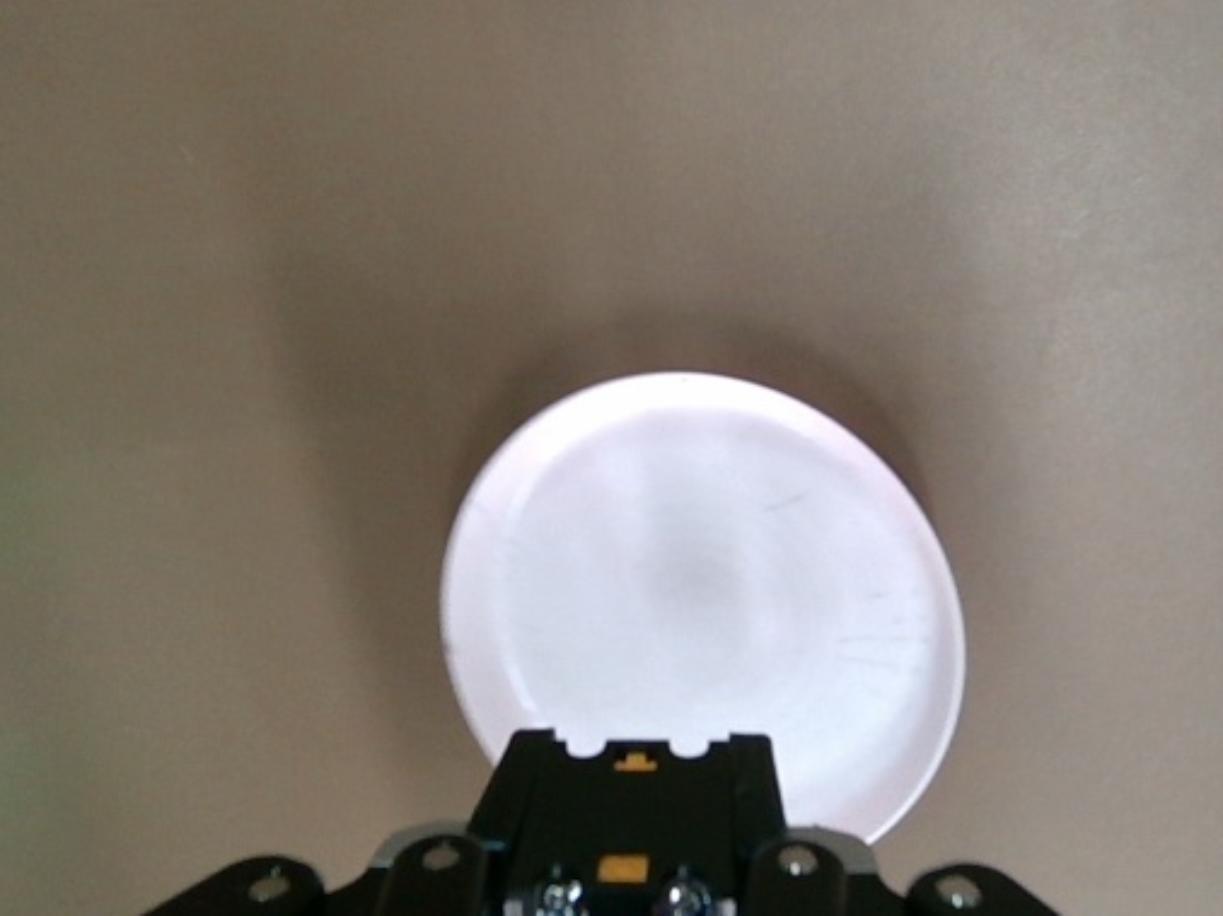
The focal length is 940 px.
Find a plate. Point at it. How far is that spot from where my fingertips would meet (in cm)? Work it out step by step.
Where the fingertips would meet: at (648, 792), depth ≈ 16.4 cm
Plate: at (690, 566), depth ≈ 33.0 cm
Forward = object depth − fingertip depth = 33.0 − 16.4 = 16.6 cm
Right of the fingertips ≈ 0.4 cm
Down from the fingertips ≈ -1.9 cm
Distance = √(forward² + right² + down²) = √(16.6² + 0.4² + (-1.9)²) = 16.7 cm
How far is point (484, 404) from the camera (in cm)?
34.2
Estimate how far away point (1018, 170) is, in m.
0.29
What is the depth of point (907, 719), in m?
0.32
